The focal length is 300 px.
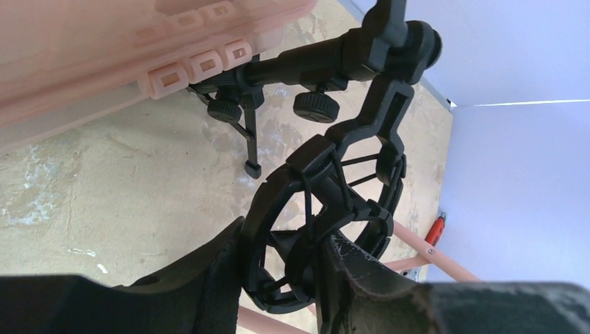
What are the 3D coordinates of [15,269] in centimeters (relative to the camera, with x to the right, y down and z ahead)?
(-17.4, 6.1, 18.2)

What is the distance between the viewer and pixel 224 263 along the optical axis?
0.308 feet

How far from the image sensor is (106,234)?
0.215 metres

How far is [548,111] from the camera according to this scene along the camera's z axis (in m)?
0.627

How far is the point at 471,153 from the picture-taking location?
0.711 metres

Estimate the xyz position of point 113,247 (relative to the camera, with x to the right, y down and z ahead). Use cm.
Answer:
(-13.8, 5.7, 21.9)

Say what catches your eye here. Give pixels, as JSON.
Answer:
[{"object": "pink case", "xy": [104, 49]}, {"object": "small black shock-mount mini tripod", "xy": [369, 119]}]

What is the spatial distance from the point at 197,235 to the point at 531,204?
0.672 meters

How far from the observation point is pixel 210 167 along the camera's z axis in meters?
0.270

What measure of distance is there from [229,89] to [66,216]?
13.8 cm

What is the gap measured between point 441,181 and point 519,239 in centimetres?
19.2

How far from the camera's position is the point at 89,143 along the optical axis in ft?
0.662

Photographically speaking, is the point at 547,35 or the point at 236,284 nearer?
the point at 236,284

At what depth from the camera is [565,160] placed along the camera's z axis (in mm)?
592

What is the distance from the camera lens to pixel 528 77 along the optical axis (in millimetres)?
550

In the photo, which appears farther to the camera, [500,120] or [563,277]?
[500,120]

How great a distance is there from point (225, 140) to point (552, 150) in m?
0.677

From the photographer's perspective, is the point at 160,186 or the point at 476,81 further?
the point at 476,81
